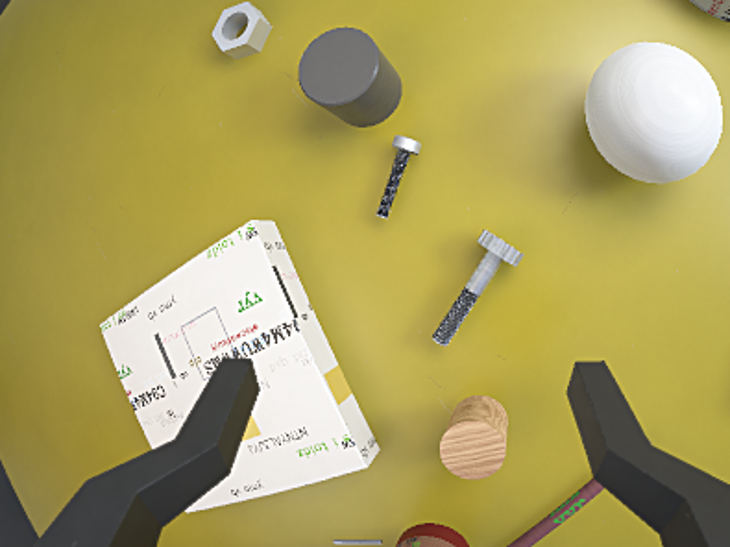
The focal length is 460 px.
the camera and the bolt at (x=475, y=285) less than 13 cm apart?
Answer:
no
Say the depth of the box at (x=243, y=320). Answer in cm.
Answer:
about 25.5 cm
What is the distance between the camera and the cylinder at (x=475, y=438), in cm?
Answer:
about 20.4 cm
From the viewpoint of this shot, is the pen at (x=546, y=525) under 60 cm away?
Answer:
yes
Say which is nearer to the lens: point (x=389, y=13) or the ball at (x=653, y=111).
Answer:
the ball at (x=653, y=111)
